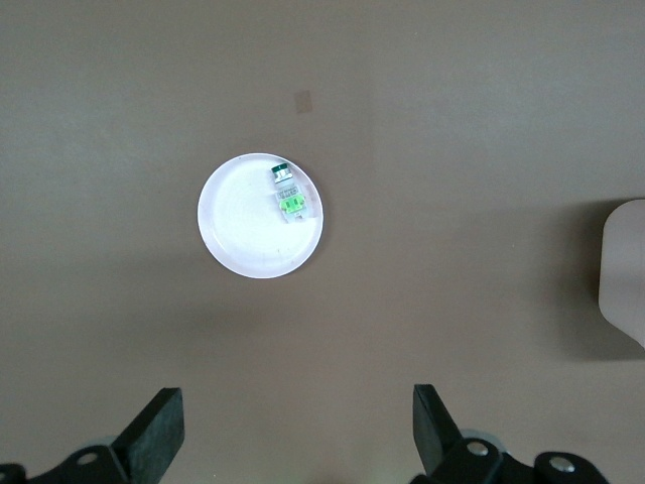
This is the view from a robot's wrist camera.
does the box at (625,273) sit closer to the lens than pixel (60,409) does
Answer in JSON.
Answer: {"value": true}
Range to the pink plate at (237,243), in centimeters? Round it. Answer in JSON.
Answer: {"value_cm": 60}
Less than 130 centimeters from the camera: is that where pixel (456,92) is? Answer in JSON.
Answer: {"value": true}
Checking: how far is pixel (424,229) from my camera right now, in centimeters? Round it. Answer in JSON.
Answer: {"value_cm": 59}
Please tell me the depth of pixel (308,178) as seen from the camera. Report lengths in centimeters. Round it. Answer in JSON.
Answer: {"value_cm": 57}
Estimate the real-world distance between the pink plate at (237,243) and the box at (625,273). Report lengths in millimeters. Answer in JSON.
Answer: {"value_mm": 551}
